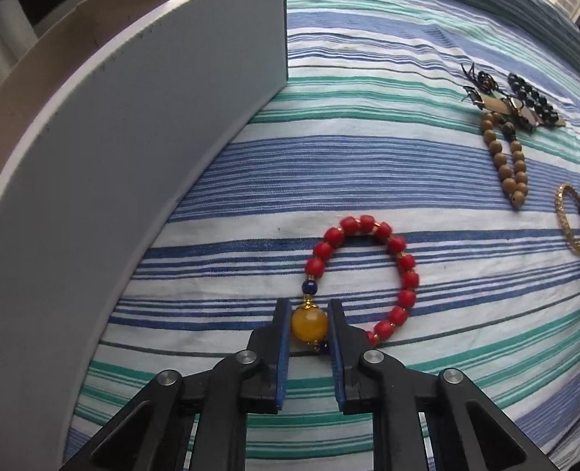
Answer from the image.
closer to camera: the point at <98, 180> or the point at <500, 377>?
point at <98, 180>

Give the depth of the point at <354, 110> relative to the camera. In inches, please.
6.3

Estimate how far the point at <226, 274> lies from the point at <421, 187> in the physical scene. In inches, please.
4.9

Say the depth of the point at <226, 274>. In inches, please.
5.2

